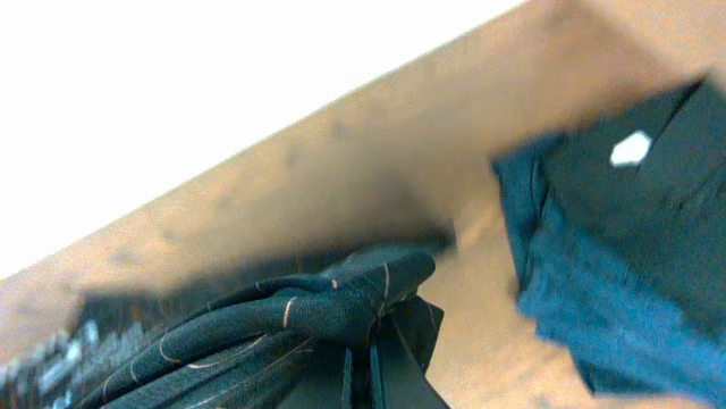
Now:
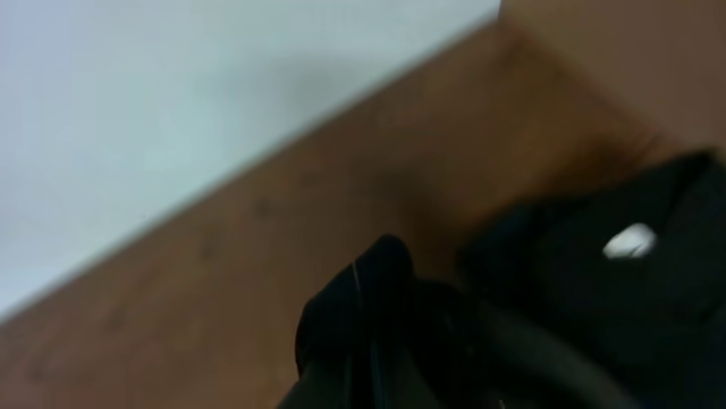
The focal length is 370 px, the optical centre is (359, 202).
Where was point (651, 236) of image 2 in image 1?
[648, 142]
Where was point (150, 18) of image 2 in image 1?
out of view
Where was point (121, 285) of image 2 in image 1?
[225, 183]
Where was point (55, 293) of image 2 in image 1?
[176, 187]
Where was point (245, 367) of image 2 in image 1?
[316, 242]
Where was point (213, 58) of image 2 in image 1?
out of view
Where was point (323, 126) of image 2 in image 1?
[389, 70]
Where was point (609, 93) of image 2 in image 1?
[646, 45]
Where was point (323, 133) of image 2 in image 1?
[389, 75]
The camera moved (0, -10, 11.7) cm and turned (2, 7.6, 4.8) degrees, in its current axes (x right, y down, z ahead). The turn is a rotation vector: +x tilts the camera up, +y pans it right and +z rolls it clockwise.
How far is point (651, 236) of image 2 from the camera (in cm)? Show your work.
In image 1: (648, 142)
Lens distortion: small
Without the rotation = (648, 142) rotated by (-2, -7.6, -4.8) degrees = (570, 140)
Shift in y = 140 - 236 = -96 px
Pixels from centre = 140 - 202 = -62 px
Depth = (focal length * move down - pixels from centre * move ahead) / shift = (370 * (-10) - (-62) * 11.7) / (-96) = (-3700 - (-725.4)) / (-96) = -2974.6 / (-96) = 31.0 cm
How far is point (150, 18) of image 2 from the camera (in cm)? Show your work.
In image 1: out of view, so can't triangulate
Depth: about 31.6 cm
